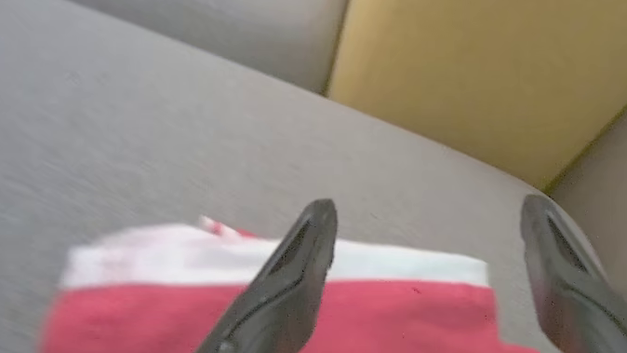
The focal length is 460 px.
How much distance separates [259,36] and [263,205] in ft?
0.988

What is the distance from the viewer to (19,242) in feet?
0.750

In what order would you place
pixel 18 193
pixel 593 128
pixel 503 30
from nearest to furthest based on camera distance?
1. pixel 18 193
2. pixel 503 30
3. pixel 593 128

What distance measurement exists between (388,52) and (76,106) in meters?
0.277

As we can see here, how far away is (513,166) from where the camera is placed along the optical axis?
529 millimetres

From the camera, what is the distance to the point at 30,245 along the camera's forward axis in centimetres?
22.9

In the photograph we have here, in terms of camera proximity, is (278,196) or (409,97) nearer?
(278,196)

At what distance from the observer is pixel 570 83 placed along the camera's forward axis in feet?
1.420

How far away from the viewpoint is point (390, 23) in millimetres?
440

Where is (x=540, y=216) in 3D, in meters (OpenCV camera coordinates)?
(0.047, 0.008, 0.089)

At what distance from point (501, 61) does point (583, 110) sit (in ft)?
0.400

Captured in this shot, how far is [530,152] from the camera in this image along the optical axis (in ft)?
1.673

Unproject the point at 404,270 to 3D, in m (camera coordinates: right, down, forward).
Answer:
(0.032, 0.034, 0.162)

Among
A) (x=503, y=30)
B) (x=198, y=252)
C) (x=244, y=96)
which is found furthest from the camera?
(x=503, y=30)

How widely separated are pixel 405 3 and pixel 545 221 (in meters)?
0.377

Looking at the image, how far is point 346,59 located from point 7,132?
1.026 feet

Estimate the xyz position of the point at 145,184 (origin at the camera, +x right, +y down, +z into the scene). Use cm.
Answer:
(-8.6, 0.4, 26.8)

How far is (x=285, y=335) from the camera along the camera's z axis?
8.1 centimetres

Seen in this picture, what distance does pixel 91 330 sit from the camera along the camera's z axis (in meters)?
0.137

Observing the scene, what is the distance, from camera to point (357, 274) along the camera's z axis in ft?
0.514

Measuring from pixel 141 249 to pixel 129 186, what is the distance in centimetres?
12.3

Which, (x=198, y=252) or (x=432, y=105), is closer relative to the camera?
(x=198, y=252)

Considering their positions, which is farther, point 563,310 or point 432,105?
point 432,105
